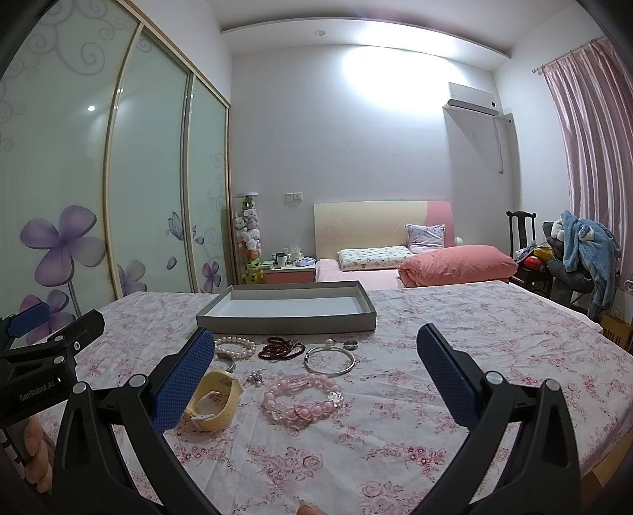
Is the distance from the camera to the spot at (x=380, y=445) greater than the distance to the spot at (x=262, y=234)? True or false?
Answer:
false
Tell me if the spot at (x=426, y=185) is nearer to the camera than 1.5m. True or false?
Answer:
false
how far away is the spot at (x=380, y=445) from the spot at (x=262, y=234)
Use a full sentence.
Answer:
A string stretched from the spot at (x=262, y=234) to the spot at (x=380, y=445) would measure 2.43m.
